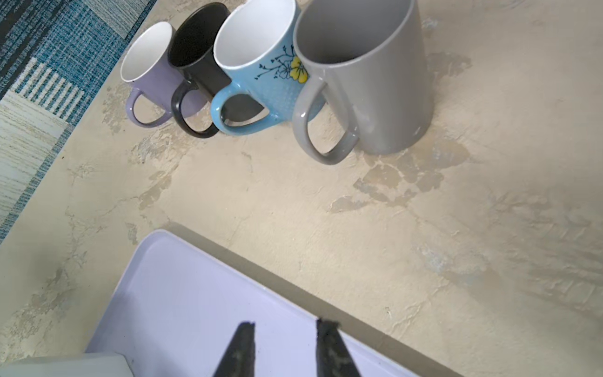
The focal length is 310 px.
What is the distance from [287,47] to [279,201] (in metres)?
0.135

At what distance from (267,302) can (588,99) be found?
0.277 meters

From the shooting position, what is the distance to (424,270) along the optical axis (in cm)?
23.4

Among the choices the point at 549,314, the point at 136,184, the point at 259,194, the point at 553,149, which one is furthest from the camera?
the point at 136,184

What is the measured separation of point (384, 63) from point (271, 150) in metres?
0.175

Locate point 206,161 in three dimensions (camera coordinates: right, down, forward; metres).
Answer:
(-0.117, -0.031, 0.377)

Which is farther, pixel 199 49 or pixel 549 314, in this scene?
pixel 199 49

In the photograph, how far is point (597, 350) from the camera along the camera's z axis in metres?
0.185

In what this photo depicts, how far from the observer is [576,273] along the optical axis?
198 mm

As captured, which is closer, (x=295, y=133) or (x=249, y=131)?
(x=295, y=133)

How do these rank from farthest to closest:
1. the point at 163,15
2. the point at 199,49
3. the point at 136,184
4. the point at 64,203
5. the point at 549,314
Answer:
the point at 163,15
the point at 64,203
the point at 136,184
the point at 199,49
the point at 549,314

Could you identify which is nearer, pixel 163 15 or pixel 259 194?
pixel 259 194

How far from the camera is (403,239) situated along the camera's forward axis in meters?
0.247

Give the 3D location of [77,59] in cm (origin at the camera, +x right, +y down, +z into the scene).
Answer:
(-46.2, -24.9, 60.5)

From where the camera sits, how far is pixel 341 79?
0.196m

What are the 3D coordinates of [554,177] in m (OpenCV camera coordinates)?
(0.168, -0.008, 0.219)

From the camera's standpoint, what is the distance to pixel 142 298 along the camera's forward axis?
33.6 centimetres

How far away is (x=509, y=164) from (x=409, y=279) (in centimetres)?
10.6

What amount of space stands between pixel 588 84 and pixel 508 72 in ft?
0.162

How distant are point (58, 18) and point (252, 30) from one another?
1.732 feet

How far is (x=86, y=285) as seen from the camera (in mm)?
389

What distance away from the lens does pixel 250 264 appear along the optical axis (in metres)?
0.298

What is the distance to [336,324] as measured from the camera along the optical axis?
0.809ft
